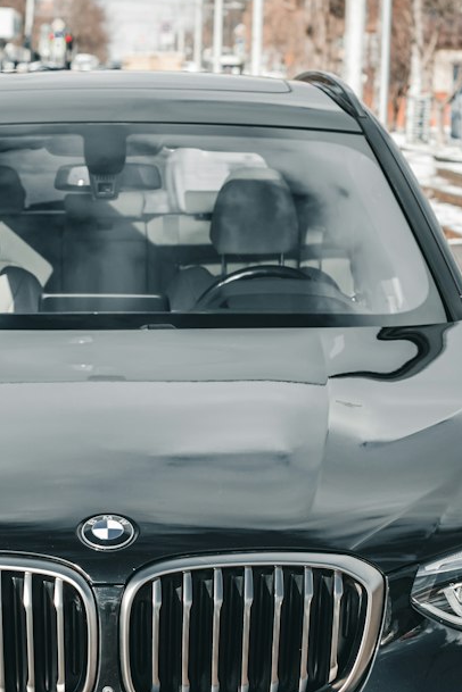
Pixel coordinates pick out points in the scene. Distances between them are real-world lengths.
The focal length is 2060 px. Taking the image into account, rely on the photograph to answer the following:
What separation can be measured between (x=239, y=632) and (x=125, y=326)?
125 centimetres

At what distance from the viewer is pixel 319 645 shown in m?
3.27

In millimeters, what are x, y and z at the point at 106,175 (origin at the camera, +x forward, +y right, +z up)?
(5020, -302, 413)

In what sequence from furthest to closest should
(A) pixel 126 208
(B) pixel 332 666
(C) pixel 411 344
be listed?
(A) pixel 126 208, (C) pixel 411 344, (B) pixel 332 666

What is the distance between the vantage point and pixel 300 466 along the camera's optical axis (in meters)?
3.50

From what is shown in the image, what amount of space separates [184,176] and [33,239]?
550mm

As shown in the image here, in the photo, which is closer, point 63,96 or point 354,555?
point 354,555

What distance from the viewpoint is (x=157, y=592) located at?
324 centimetres

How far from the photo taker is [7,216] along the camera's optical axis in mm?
4964

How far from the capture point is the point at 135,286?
15.8ft

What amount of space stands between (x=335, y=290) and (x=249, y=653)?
1582mm

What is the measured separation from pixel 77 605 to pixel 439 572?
0.59 m

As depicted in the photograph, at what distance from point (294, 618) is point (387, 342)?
1117 millimetres

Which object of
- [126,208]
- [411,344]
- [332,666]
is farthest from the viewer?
[126,208]

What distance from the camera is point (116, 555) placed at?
326cm

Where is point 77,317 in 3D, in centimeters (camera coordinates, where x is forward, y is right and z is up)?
(445, -33, 6)

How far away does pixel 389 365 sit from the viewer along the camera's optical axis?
13.4ft

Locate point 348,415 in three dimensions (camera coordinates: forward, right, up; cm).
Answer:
(374, 21, -13)

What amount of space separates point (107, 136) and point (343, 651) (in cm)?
207

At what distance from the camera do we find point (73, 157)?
5.02 meters

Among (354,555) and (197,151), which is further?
(197,151)

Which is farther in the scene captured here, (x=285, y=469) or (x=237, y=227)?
(x=237, y=227)

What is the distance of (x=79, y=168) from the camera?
5.04 m
